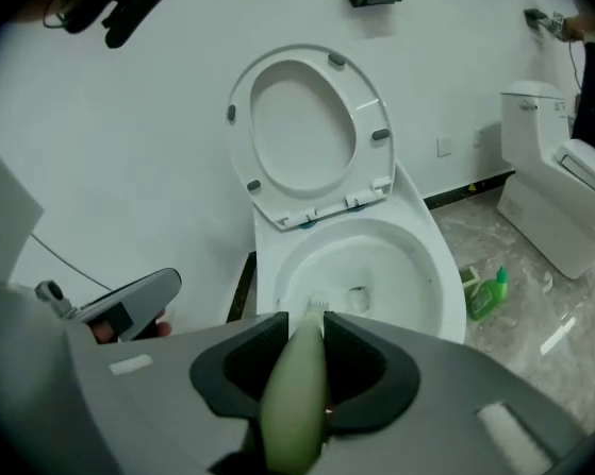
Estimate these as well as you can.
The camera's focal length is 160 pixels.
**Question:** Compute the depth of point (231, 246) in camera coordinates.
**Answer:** I'd say 0.967 m.

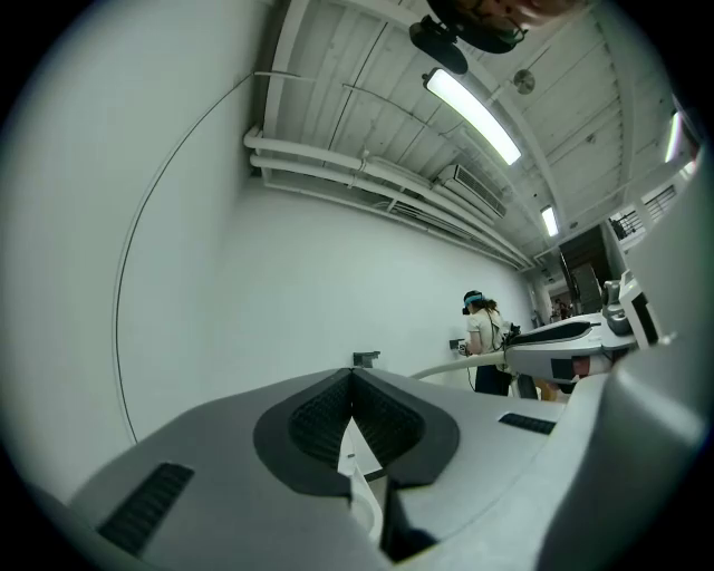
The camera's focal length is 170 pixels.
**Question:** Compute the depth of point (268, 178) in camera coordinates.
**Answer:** I'd say 1.260 m.

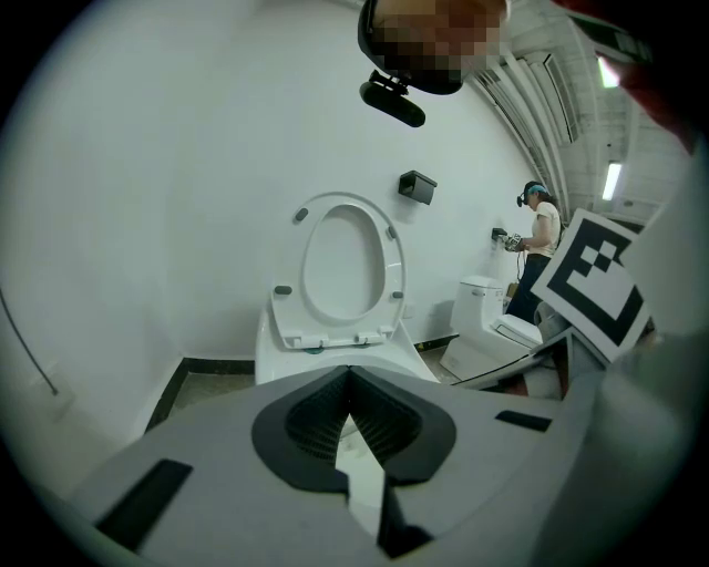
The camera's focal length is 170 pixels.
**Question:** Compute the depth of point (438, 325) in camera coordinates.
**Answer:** I'd say 1.175 m.

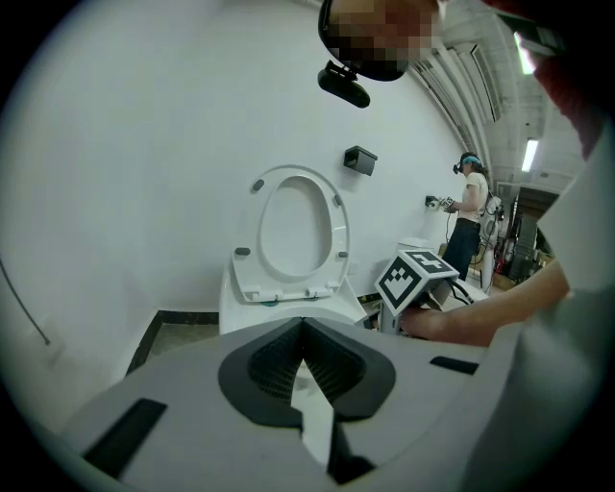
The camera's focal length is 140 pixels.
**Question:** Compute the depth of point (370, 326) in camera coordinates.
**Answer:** I'd say 0.226 m.

